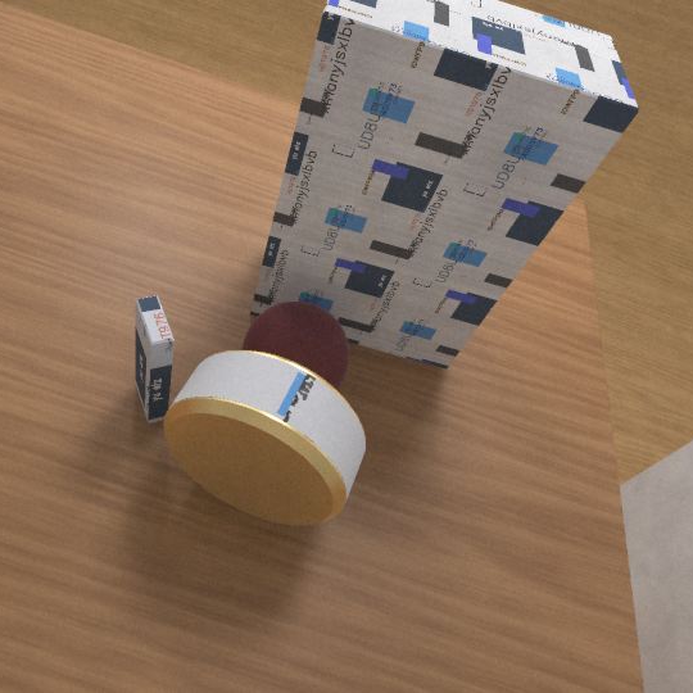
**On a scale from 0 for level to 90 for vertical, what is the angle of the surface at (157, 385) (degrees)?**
90

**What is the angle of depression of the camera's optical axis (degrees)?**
49

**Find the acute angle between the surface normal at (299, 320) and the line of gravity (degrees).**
8

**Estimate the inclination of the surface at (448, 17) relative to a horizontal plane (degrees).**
0

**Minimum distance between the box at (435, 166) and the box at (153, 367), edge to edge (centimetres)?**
7

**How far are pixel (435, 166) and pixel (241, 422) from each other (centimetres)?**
14

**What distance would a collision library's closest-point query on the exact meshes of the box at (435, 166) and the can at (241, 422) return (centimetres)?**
8

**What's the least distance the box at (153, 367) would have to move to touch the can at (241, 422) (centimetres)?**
1

